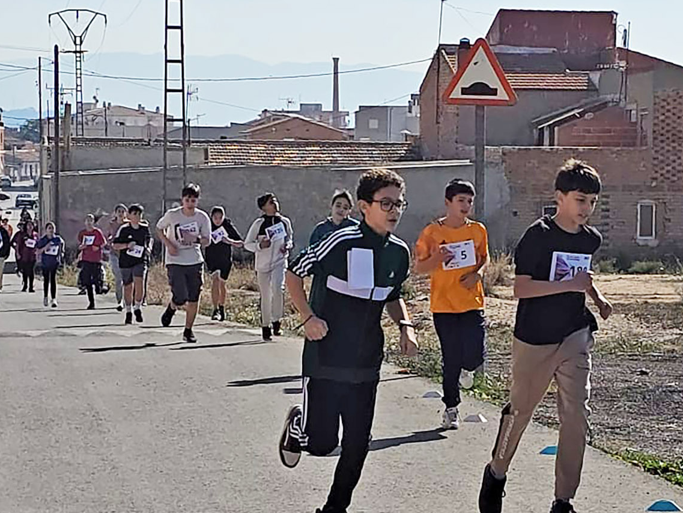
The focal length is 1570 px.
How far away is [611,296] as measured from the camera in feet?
111

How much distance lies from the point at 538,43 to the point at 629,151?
68.7 feet

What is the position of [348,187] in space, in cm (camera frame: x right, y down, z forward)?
(22, -214, 4886)

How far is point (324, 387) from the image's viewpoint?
736 cm

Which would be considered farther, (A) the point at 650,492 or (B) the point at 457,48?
(B) the point at 457,48

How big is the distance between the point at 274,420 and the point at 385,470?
224 centimetres

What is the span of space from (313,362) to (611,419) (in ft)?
16.6

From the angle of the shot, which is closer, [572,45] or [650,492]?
[650,492]

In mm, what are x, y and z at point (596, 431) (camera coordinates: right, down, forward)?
(1814, 1248, 11281)

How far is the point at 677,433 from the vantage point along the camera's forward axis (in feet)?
36.7

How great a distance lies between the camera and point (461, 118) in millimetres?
60925

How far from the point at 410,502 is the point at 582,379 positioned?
54.7 inches

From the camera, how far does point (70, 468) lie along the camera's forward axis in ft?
31.2

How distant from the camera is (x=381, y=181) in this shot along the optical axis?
24.6 ft

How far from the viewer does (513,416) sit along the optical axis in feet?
25.5

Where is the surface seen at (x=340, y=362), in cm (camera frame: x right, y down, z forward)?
(-1, 50, 732)

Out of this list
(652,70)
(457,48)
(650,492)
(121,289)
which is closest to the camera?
(650,492)

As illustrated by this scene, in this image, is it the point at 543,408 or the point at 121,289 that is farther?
the point at 121,289

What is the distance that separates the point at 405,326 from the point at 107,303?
792 inches

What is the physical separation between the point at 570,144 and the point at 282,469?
46.2 m

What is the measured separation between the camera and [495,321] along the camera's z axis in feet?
77.1

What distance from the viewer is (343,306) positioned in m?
7.40

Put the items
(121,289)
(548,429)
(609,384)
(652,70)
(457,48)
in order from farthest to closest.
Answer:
(457,48)
(652,70)
(121,289)
(609,384)
(548,429)
